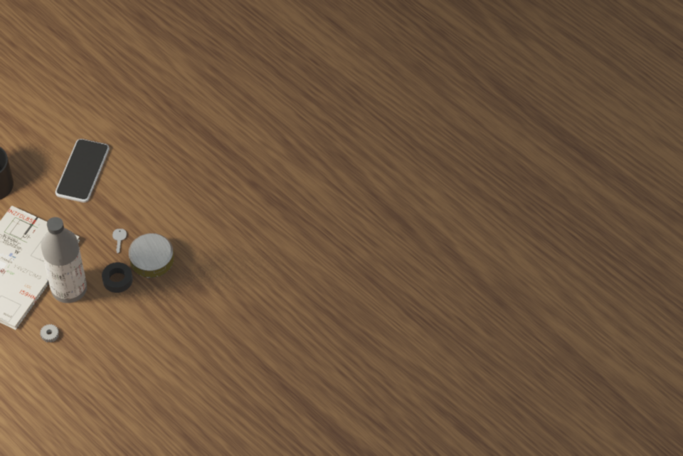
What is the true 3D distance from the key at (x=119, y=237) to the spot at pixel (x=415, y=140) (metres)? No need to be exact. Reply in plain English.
Straight-line distance, the key at (x=119, y=237) to the spot at pixel (x=415, y=140): 0.6 m.
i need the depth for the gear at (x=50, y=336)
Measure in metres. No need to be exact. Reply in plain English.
The gear at (x=50, y=336) lies at roughly 3.7 m from the camera.
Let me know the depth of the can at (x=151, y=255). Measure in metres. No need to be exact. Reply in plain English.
The can at (x=151, y=255) has a depth from the camera of 3.8 m.
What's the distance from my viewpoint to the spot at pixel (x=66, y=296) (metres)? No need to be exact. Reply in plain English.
The spot at pixel (x=66, y=296) lies at roughly 3.7 m from the camera.
